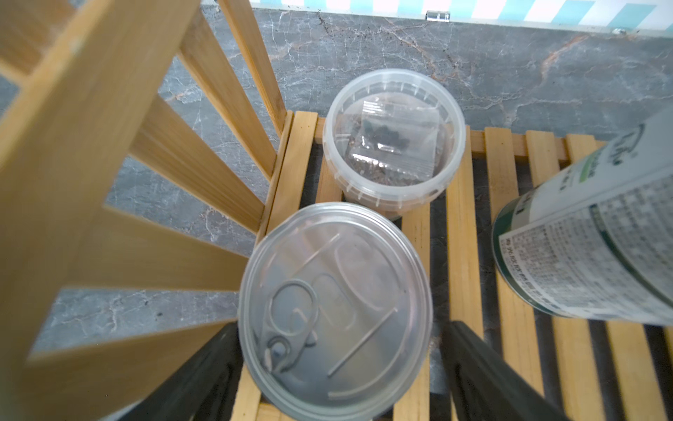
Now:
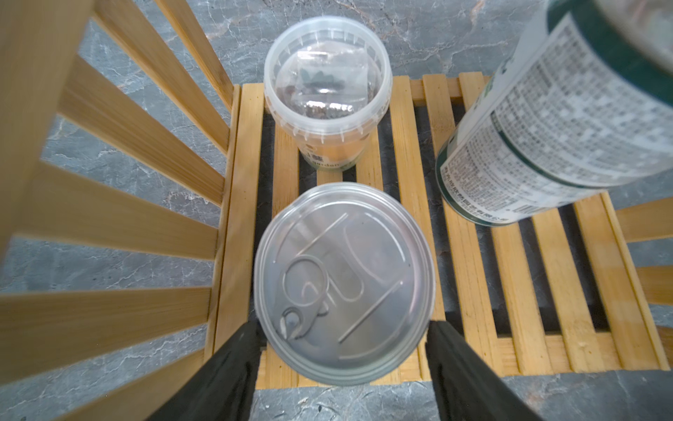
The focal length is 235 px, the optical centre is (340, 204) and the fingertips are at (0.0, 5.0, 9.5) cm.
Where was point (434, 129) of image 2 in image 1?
[493, 188]
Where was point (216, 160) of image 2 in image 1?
[257, 182]
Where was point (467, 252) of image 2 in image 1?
[521, 339]
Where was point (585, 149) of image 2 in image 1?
out of view
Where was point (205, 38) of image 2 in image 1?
[271, 67]
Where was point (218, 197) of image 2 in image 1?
[255, 225]
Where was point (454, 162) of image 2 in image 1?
[522, 239]
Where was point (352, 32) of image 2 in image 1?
[425, 88]
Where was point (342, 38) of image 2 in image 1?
[412, 92]
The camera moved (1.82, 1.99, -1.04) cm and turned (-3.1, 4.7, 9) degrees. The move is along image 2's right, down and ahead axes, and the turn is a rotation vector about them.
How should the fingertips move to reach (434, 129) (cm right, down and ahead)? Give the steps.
Match in image 1: (493, 188)
Lens distortion: small
Without the rotation = (493, 188) rotated by (3.1, -4.7, -9) degrees = (463, 155)
Disparity in x = 463 - 434 = 29 px
Pixels from centre = 463 - 340 = 123 px
Depth = (focal length * move right - pixels from centre * move ahead) / disparity = (235 * 1.82 - 123 * (-1.04)) / 29 = (427.7 - (-127.92)) / 29 = 555.62 / 29 = 19.2 cm
Right of the camera ~ 7.7 cm
Down from the camera ~ -5.7 cm
Offset = (right, down, depth) - fingertips = (7.7, -5.7, 19.2) - (0.0, 5.0, 9.5) = (7.7, -10.7, 9.7) cm
Between the fingers? no
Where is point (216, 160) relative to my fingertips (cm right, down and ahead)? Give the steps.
Match in image 1: (257, 182)
Lens distortion: small, but non-square pixels can throw off triangulation
Depth ~ 20.3 cm
Right of the camera ~ -10.7 cm
Down from the camera ~ -3.5 cm
Offset = (right, down, depth) - fingertips = (-10.7, -3.5, 20.3) - (0.0, 5.0, 9.5) = (-10.7, -8.5, 10.8) cm
Between the fingers? no
